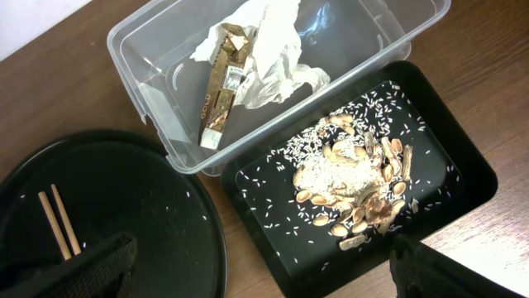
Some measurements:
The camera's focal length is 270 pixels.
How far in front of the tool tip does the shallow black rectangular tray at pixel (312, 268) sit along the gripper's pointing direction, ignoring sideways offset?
About 17.3 centimeters.
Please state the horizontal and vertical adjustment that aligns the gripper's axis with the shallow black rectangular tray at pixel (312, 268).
Right by 6.3 centimeters, down by 20.6 centimeters.
